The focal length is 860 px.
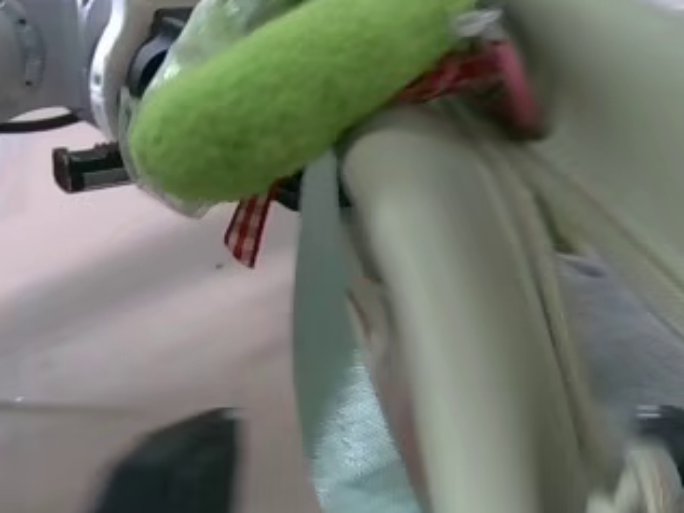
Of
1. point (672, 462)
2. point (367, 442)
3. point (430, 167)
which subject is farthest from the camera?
point (367, 442)

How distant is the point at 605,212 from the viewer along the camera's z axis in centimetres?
12.6

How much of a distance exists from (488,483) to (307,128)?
0.063 meters

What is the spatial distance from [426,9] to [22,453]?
280mm

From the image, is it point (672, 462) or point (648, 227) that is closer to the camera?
point (672, 462)

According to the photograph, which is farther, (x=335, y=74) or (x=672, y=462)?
(x=335, y=74)

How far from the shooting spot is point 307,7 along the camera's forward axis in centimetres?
13.1

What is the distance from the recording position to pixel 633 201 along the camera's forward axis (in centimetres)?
12.6

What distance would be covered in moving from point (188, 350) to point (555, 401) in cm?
28.7

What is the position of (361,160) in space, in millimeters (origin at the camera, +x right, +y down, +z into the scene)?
(3, -14, 125)

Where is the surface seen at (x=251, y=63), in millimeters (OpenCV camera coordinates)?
(-13, -27, 126)

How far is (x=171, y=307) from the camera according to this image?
406 millimetres

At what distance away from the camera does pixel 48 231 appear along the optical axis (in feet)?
1.669

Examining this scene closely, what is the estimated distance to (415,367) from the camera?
0.099m

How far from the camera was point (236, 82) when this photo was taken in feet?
0.411

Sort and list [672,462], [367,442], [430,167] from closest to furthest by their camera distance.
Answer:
[672,462]
[430,167]
[367,442]

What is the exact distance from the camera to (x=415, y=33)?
128mm

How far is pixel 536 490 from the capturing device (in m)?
0.085

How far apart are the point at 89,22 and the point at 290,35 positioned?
0.704ft

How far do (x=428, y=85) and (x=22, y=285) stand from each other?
378 mm

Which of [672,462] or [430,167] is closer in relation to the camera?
[672,462]

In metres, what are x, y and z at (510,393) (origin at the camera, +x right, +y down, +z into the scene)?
(0.019, 0.015, 0.094)

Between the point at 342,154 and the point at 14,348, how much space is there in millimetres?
328
